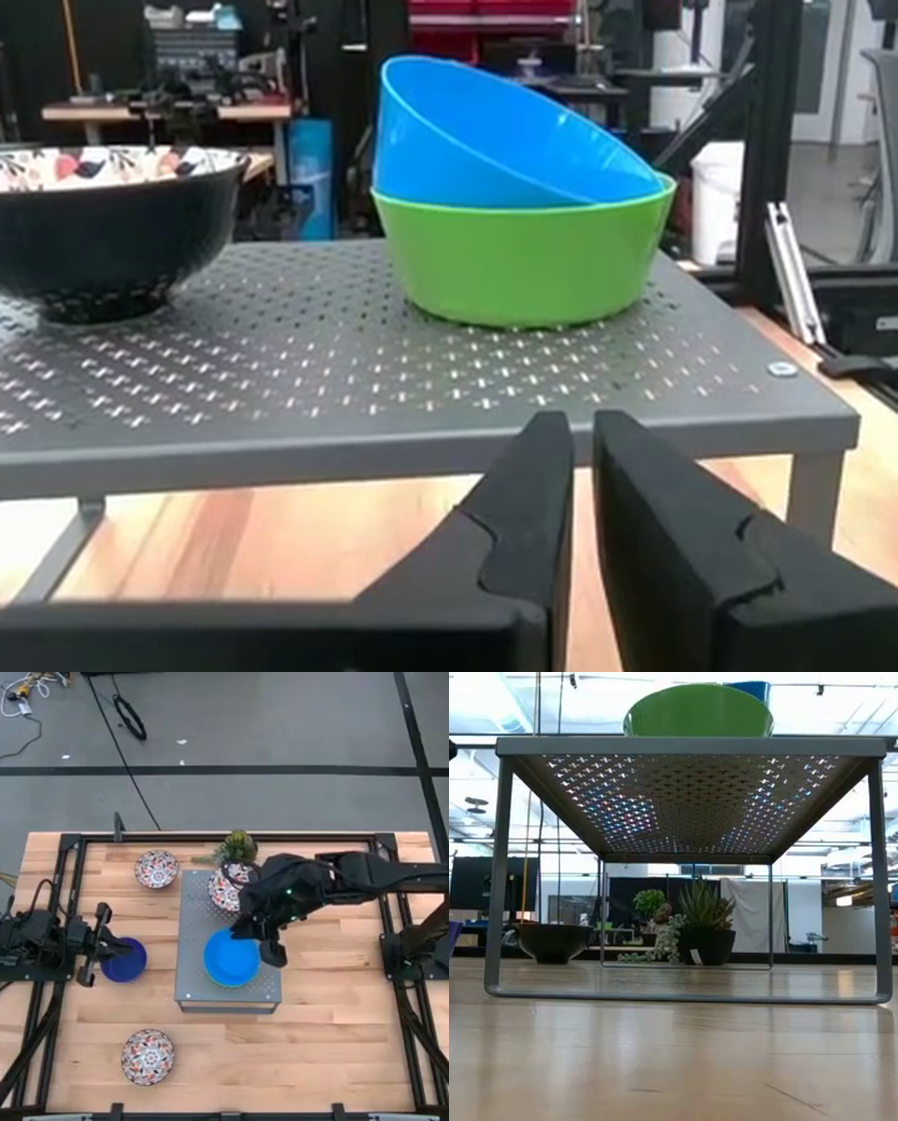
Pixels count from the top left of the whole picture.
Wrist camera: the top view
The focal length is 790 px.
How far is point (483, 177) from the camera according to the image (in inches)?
10.36

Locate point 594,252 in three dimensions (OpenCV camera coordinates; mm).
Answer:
(51, -29, 271)

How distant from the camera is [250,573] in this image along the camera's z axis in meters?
0.410

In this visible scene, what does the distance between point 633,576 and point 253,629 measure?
0.186 feet

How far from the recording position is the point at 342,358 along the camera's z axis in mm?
262

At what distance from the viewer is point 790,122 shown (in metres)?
0.722

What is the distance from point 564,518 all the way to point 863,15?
4790mm

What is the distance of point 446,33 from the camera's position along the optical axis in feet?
13.156

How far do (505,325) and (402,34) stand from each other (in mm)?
466

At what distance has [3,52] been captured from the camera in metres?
4.505

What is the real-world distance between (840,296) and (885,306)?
0.175 ft

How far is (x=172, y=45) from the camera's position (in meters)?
4.491

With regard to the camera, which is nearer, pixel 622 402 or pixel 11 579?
pixel 622 402

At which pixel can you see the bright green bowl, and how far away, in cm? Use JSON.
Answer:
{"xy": [521, 264], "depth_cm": 27.0}

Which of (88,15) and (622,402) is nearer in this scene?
(622,402)

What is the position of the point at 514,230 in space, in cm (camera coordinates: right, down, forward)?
(2.2, -3.5, 26.2)

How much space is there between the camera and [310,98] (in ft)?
14.932

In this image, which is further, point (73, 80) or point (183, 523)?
point (73, 80)
